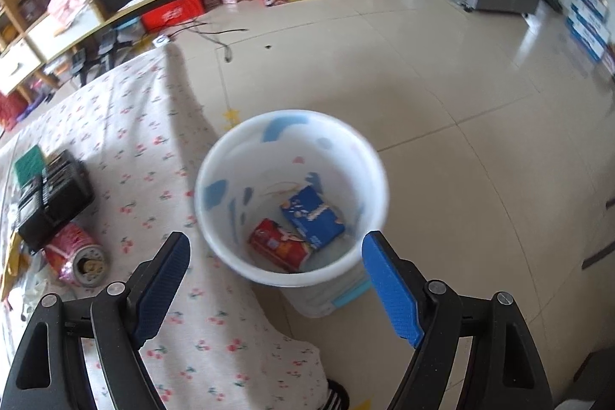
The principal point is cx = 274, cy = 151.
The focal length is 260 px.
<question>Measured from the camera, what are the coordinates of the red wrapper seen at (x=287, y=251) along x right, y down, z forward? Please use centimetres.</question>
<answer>(1.5, 11.4, 33.6)</answer>
